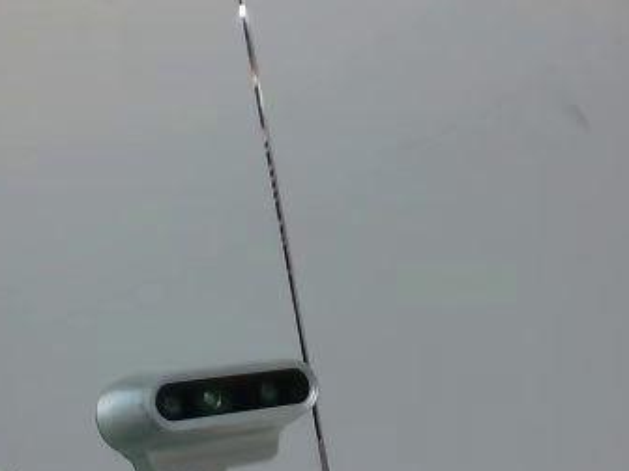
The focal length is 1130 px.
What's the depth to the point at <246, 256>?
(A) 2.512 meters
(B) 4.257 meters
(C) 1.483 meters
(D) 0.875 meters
D

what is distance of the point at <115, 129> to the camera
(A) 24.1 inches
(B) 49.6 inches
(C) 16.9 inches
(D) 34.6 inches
D

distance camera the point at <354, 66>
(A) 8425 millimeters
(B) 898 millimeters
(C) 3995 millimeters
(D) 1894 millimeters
B

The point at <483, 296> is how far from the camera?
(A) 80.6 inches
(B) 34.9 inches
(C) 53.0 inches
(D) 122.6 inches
B

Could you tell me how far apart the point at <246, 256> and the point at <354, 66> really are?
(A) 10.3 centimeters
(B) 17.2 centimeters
B

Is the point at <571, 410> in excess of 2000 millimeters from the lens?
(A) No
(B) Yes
A

